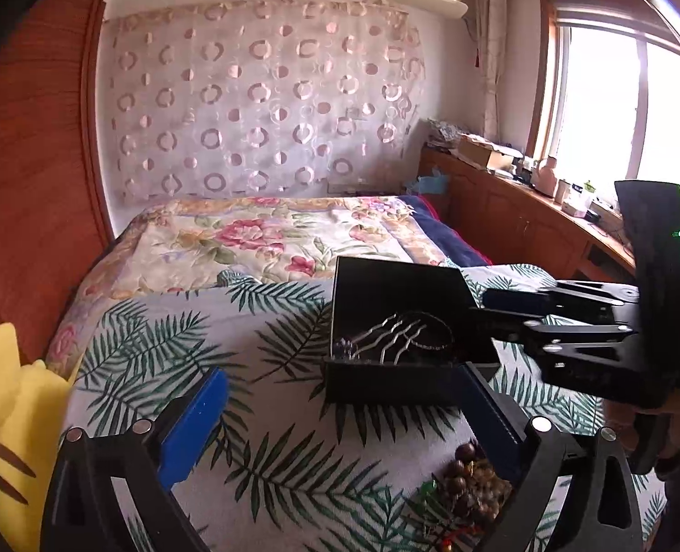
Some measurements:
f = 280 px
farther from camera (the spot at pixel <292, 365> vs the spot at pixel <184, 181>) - The spot at pixel <184, 181>
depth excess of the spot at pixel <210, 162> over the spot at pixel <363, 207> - 1.2 ft
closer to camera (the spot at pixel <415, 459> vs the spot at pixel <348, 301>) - The spot at pixel <415, 459>
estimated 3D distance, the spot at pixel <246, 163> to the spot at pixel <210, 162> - 0.8 ft
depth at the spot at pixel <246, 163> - 5.8 ft
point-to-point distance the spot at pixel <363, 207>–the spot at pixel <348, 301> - 3.6 ft
